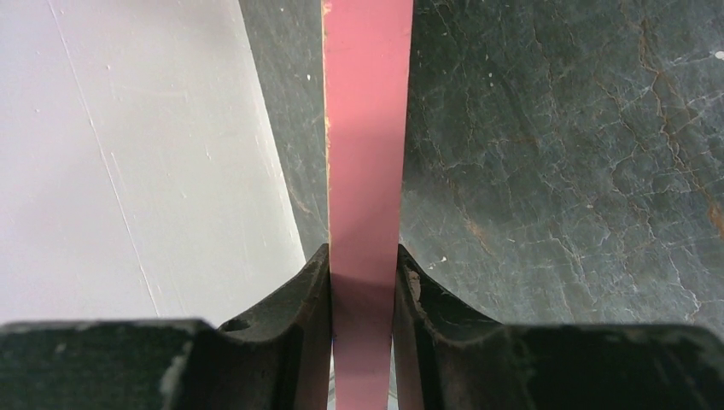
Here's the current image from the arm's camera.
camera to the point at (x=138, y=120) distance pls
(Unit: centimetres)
I'd say 52.3 cm.
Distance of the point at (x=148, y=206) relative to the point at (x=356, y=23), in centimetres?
Approximately 54.7 cm.
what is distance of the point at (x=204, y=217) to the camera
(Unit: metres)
Its depth is about 0.577 m.
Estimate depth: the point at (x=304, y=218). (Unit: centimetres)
It's 60.5 cm away.
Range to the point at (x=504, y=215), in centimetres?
31.2 cm from the camera.
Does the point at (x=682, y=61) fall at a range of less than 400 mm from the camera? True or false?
True
